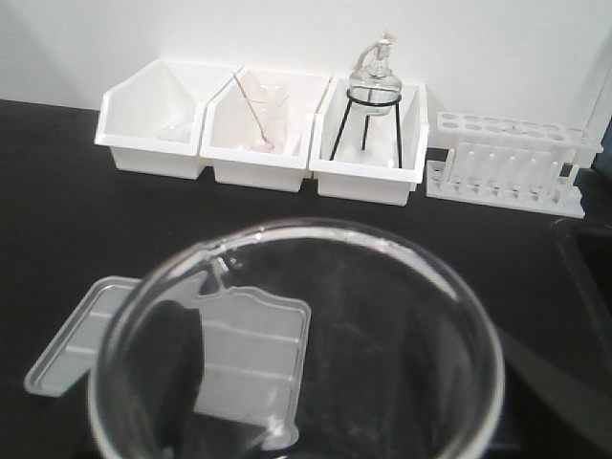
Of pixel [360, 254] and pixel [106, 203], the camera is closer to pixel [360, 254].
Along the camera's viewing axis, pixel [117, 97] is 71 cm out.
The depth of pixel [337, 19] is 76 cm.
